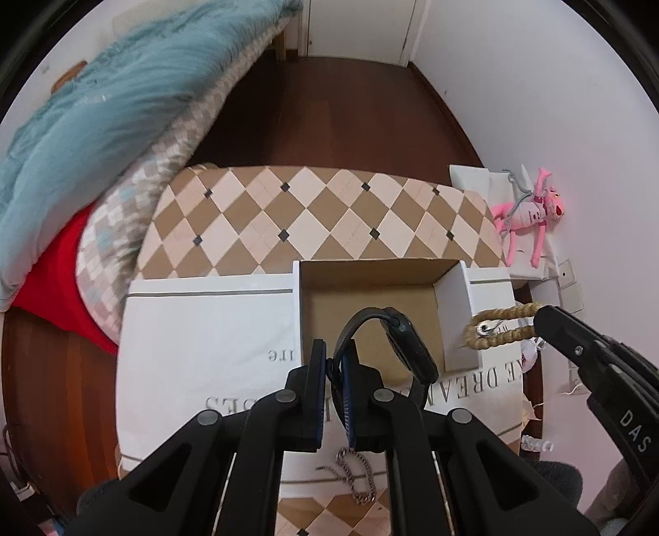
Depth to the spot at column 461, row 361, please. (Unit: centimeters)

Approximately 23.9 cm.

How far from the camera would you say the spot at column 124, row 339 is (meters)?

Somewhere near 0.247 m.

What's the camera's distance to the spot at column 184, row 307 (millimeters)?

I'd say 274 mm.

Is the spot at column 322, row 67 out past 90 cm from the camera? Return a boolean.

True

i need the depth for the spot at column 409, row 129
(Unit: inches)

It's roughly 45.2 in from the lens.

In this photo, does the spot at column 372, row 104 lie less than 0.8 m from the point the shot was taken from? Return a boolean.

False

